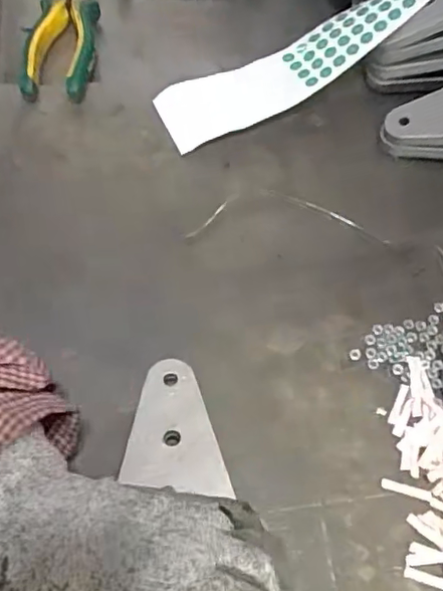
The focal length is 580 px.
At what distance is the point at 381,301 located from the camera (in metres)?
0.38

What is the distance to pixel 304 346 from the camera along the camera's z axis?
0.38m

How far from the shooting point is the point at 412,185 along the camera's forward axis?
435mm

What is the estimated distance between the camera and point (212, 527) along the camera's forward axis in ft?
0.83

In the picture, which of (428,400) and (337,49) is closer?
(428,400)

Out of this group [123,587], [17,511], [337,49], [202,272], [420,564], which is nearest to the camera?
[123,587]

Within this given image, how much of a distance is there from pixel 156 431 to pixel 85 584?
0.11 meters

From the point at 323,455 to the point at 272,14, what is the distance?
0.42 m

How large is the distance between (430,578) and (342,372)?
0.12m

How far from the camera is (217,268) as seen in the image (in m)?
0.40

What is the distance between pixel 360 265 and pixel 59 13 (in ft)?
1.07

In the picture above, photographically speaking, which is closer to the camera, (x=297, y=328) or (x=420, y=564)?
(x=420, y=564)

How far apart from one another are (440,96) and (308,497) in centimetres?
30.6

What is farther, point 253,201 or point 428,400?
point 253,201

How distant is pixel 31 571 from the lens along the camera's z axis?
23.3 cm

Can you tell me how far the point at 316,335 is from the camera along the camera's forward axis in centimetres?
37.9

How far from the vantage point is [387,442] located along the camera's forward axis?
1.129ft

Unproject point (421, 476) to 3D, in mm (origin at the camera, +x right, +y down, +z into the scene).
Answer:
(117, 105, 332)

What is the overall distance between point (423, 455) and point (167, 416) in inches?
5.95

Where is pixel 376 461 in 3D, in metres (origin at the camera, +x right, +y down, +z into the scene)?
(0.092, 0.098, 0.339)

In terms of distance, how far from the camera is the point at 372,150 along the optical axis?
44.9 centimetres

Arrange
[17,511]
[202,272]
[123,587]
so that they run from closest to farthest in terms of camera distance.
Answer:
1. [123,587]
2. [17,511]
3. [202,272]

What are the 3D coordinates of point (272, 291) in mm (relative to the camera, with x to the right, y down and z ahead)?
(36, -2, 393)
